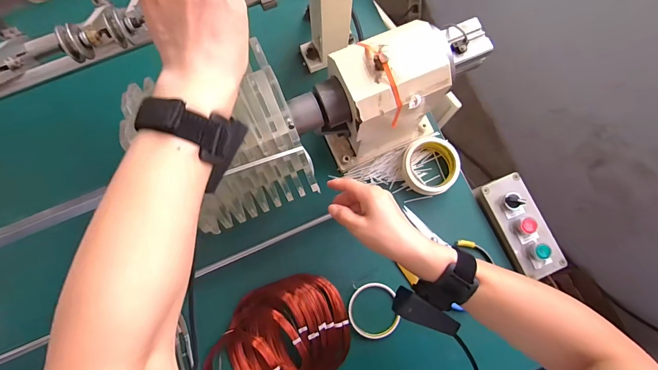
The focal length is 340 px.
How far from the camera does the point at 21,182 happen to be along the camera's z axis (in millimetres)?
659

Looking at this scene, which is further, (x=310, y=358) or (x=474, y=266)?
(x=310, y=358)

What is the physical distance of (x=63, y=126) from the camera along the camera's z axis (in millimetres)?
684

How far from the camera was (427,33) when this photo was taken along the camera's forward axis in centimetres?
43.2

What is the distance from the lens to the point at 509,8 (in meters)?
1.302

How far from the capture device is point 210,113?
9.39 inches

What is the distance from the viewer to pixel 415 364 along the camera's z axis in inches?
20.94

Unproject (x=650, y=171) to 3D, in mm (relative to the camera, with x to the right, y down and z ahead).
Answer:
(877, -36, 908)

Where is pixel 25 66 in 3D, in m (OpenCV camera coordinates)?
(-0.374, -0.146, 0.425)

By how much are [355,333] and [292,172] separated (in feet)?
0.964

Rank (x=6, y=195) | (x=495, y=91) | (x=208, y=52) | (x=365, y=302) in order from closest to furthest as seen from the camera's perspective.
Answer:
(x=208, y=52) < (x=365, y=302) < (x=6, y=195) < (x=495, y=91)

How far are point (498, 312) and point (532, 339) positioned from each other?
0.040 metres

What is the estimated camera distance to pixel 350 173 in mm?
610

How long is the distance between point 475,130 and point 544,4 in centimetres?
56.6

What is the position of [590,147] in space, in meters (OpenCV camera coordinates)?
(0.838, -0.119, 1.072)

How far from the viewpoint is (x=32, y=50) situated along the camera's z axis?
44.6cm

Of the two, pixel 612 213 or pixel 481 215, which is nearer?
pixel 481 215

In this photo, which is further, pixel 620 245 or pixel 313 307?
pixel 620 245

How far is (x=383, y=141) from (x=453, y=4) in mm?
1196

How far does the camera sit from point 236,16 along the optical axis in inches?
9.85

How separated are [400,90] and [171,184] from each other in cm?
29.7

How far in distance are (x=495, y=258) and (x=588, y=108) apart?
0.738 m

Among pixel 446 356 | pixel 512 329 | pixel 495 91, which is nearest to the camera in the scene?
pixel 512 329
